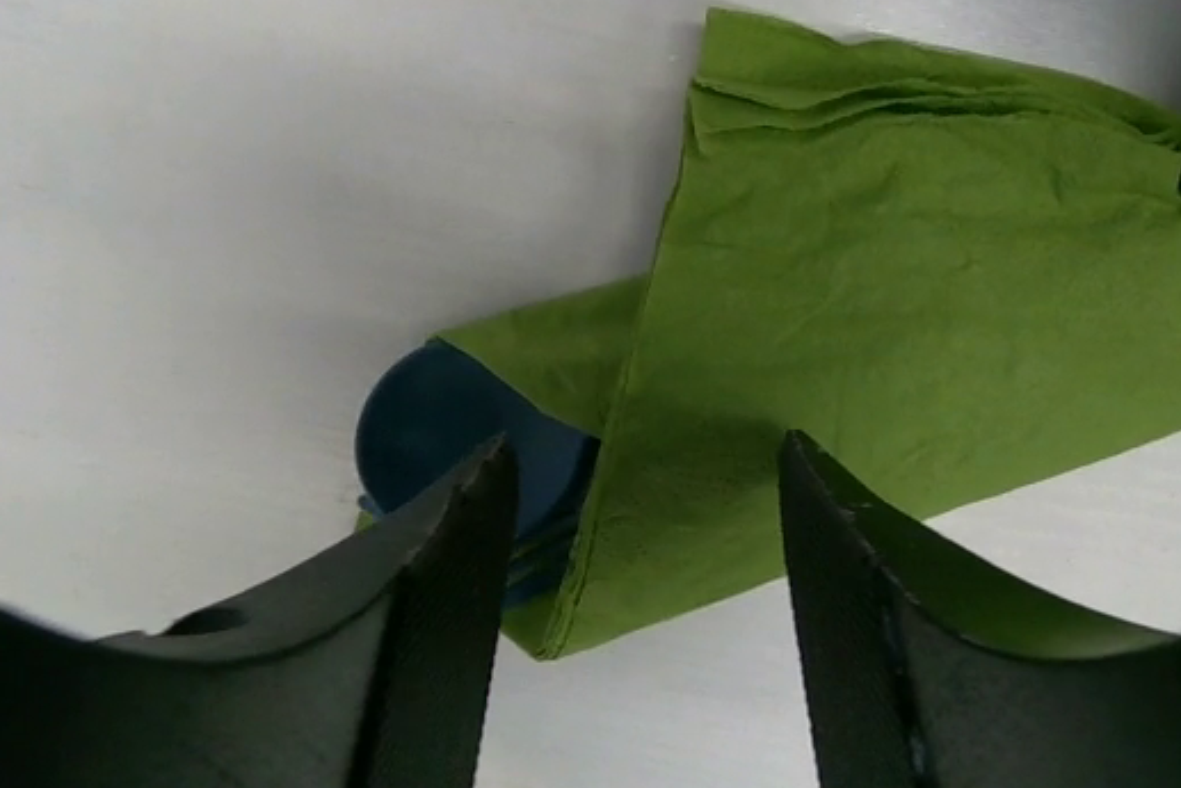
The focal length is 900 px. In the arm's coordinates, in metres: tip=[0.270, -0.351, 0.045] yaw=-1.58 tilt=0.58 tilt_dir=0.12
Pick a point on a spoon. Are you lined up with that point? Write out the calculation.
Spoon: at (423, 437)
Where the gripper would land: (652, 411)
Gap right in the picture ~ -0.043 m
Gap up in the picture ~ -0.004 m
Picture right, in the arm's axes = (cos(yaw), sin(yaw)) = (cos(-1.58), sin(-1.58)) = (-0.009, -1.000)
Picture up, in the arm's axes = (-sin(yaw), cos(yaw)) = (1.000, -0.009)
Move = gap right * picture right + gap up * picture up = -0.043 * (-0.009, -1.000) + (-0.004) * (1.000, -0.009) = (-0.004, 0.043) m
Target = tip + move = (0.270, -0.351) + (-0.004, 0.043) = (0.266, -0.308) m
Length of the move = sqrt((-0.004)**2 + 0.043**2) = 0.043 m
Lined up (within 0.02 m)? 0.043 >= 0.02, so no
